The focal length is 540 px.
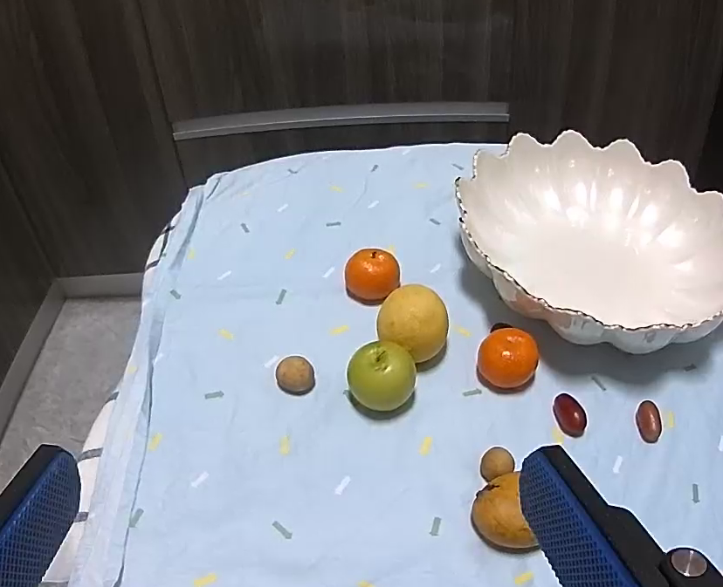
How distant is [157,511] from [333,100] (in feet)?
2.379

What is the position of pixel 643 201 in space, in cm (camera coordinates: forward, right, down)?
(51.3, 30.4, -9.7)

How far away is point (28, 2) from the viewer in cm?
67.4

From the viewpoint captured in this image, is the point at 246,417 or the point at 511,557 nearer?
the point at 511,557

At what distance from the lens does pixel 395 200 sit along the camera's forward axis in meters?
0.571

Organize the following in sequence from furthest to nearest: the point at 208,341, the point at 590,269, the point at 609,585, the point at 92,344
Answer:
the point at 92,344, the point at 590,269, the point at 208,341, the point at 609,585

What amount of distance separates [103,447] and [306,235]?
0.927 ft

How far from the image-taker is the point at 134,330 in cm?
110.1

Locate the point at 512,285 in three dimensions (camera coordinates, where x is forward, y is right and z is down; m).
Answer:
(0.384, 0.111, -0.006)

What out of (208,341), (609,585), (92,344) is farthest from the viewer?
(92,344)

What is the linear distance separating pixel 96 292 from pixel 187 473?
3.150 feet

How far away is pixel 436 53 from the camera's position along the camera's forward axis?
2.638 feet

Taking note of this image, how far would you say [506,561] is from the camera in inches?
11.50

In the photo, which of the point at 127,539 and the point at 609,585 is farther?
the point at 127,539

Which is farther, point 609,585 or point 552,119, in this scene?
point 552,119

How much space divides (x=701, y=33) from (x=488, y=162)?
2.105 feet

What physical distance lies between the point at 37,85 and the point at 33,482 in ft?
3.171

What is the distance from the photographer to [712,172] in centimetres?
84.5

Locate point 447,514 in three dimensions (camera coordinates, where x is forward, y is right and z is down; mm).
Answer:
(319, 57, 140)

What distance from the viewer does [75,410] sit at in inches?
37.29

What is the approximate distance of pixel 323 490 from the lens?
33.5 centimetres

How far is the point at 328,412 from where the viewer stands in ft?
1.247
